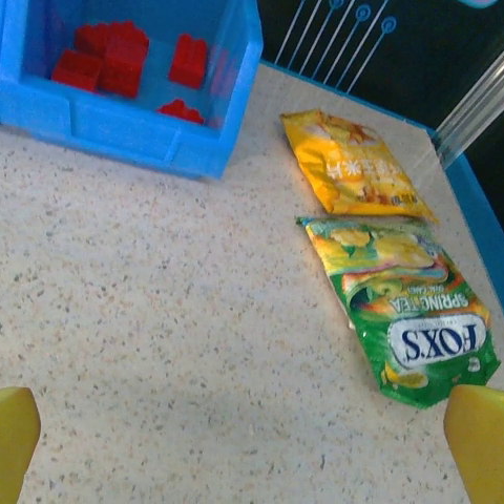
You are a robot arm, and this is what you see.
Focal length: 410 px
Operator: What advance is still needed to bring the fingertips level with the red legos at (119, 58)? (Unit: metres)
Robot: About 0.310 metres.
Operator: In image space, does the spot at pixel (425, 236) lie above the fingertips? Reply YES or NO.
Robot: YES.
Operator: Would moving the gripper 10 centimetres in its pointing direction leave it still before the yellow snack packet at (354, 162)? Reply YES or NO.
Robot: YES.
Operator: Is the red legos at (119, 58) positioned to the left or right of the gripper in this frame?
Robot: Left.
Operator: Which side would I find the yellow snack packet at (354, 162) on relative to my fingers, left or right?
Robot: Right.
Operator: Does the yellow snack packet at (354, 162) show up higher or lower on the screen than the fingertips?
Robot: Higher.
